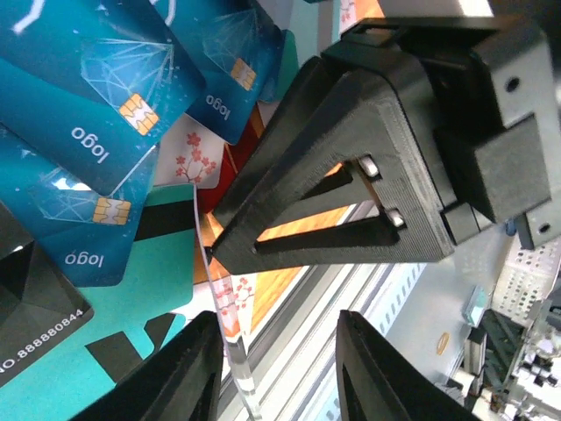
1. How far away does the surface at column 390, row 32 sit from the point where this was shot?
11 cm
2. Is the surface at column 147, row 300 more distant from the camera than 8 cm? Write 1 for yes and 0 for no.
1
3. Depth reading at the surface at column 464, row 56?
8 cm
